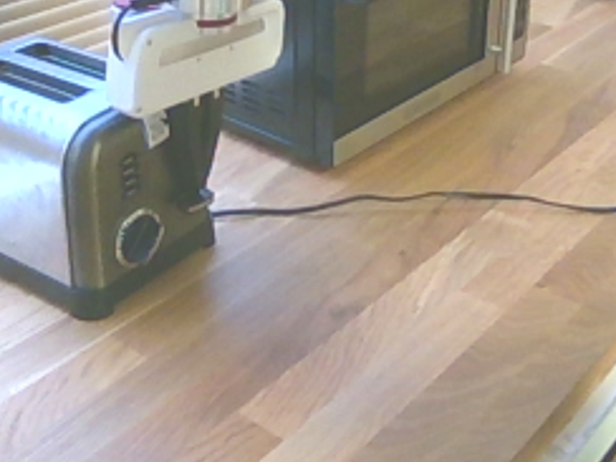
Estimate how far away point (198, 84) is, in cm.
87.9
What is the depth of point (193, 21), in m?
0.850
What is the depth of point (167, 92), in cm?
85.0
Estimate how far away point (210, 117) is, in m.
0.919
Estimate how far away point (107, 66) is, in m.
0.826
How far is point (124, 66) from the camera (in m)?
0.815
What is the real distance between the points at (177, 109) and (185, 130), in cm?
2.0
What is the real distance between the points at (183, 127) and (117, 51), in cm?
12.4
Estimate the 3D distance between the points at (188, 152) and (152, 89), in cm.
10.7
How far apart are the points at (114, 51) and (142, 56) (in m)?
0.022
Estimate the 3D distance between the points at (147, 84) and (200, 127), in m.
0.097
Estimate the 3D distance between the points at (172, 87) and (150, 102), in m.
0.027
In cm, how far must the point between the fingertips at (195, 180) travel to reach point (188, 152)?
3.5
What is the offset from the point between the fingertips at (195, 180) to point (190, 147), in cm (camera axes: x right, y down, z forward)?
-0.1, -3.0, -2.9
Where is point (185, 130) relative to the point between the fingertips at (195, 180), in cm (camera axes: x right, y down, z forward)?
-0.5, -4.6, -3.6
